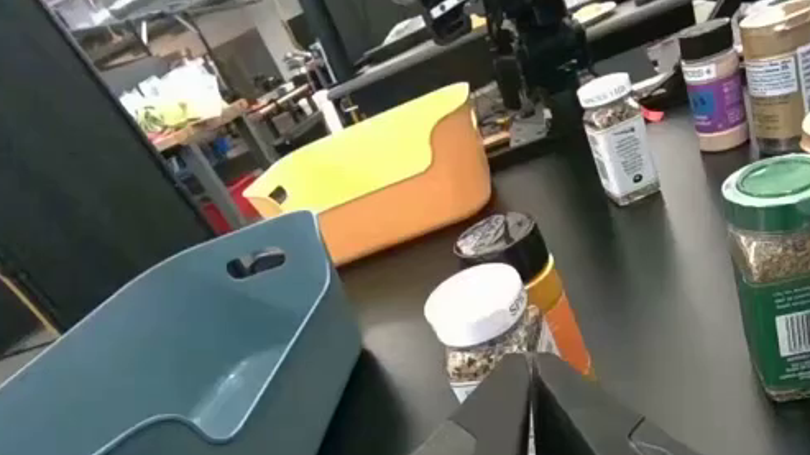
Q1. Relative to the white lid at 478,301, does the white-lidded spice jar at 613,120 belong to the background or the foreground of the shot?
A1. the background

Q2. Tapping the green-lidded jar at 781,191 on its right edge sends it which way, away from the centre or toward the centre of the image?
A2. toward the centre

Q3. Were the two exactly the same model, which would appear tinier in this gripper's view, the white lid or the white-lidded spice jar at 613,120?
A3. the white-lidded spice jar

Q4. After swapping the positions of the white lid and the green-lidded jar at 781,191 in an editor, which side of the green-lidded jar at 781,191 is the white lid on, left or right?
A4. right

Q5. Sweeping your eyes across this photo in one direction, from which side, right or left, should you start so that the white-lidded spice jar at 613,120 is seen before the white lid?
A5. right

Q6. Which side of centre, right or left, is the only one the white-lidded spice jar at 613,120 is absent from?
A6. left

